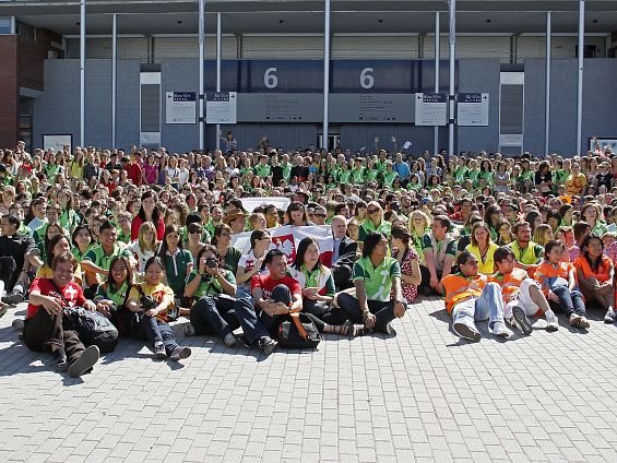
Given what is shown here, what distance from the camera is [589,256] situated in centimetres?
1215

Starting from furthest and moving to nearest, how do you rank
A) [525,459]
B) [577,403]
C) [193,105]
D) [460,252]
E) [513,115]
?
[513,115] > [193,105] > [460,252] > [577,403] > [525,459]

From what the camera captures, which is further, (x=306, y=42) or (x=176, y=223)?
(x=306, y=42)

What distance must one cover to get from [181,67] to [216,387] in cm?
3353

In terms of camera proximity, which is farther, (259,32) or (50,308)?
(259,32)

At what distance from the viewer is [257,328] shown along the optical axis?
32.2 ft

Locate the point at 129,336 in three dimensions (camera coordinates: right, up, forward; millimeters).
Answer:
(-2074, -1221, 10061)

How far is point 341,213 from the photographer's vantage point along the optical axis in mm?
14490

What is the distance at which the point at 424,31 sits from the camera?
4023cm

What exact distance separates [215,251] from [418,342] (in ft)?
9.17

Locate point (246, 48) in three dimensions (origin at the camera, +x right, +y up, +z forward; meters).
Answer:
(-2.98, 8.75, 41.79)

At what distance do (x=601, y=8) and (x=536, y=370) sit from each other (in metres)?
29.8

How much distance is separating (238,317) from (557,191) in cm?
1381

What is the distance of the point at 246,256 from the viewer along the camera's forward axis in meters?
11.5

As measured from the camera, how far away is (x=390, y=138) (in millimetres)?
39602

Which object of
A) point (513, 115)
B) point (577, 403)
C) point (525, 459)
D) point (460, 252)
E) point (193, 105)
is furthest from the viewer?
point (513, 115)

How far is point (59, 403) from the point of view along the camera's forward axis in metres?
7.58

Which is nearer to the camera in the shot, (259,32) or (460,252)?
(460,252)

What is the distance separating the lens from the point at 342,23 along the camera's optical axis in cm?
3857

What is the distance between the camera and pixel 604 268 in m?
12.1

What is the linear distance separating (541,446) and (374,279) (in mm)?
4313

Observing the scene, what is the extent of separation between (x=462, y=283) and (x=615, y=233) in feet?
11.5

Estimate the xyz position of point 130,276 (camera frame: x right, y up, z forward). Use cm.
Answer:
(-208, -53, 1015)
